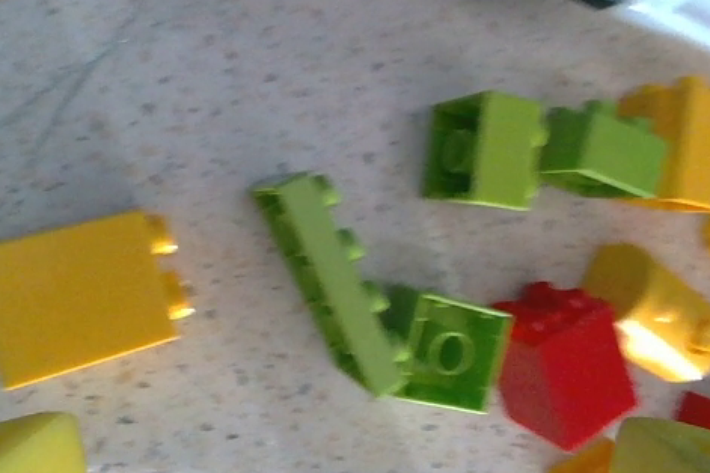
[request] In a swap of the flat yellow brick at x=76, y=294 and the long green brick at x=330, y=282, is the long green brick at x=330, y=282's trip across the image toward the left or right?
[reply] left
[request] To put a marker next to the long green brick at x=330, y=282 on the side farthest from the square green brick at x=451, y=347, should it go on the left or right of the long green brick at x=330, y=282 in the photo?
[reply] left
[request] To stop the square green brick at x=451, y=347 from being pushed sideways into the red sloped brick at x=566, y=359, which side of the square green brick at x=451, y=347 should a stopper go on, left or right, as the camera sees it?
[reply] right
